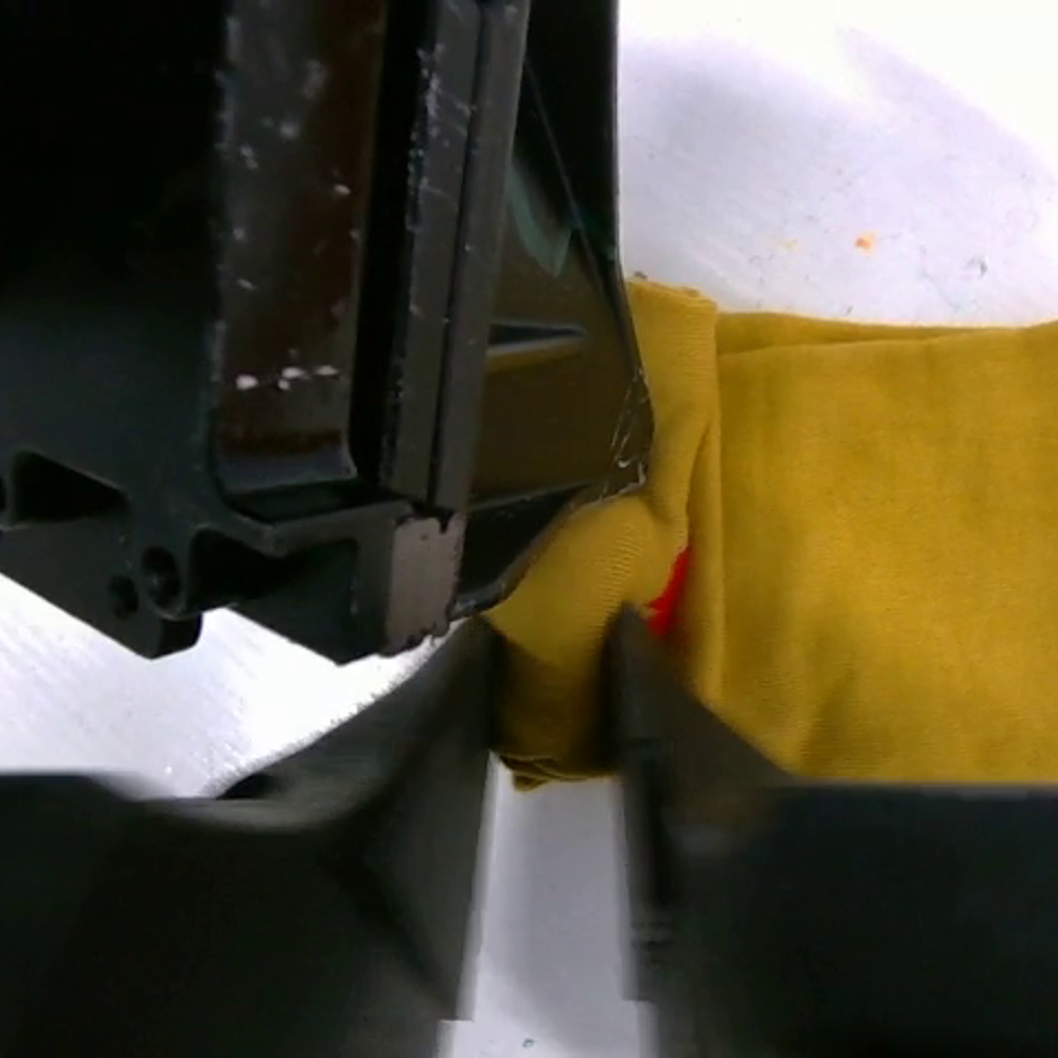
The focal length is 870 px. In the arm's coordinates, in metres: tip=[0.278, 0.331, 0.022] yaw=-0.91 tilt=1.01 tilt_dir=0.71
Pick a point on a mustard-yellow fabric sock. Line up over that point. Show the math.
Mustard-yellow fabric sock: at (981, 560)
Spot straight below the gripper: (555, 632)
Error right in the image ~ 0.075 m
Error up in the image ~ 0.013 m
Image right, in the arm's axes = (cos(yaw), sin(yaw)) = (cos(-0.91), sin(-0.91)) = (0.614, -0.790)
Image up, in the arm's axes = (-sin(yaw), cos(yaw)) = (0.790, 0.614)
Move = error right * image right + error up * image up = 0.075 * (0.614, -0.790) + 0.013 * (0.790, 0.614) = (0.056, -0.051) m
Goal = tip + move = (0.278, 0.331) + (0.056, -0.051) = (0.334, 0.280) m
Distance to move = sqrt(0.056**2 + (-0.051)**2) = 0.076 m
Lined up before the move (within 0.02 m)? 0.076 >= 0.02, so no
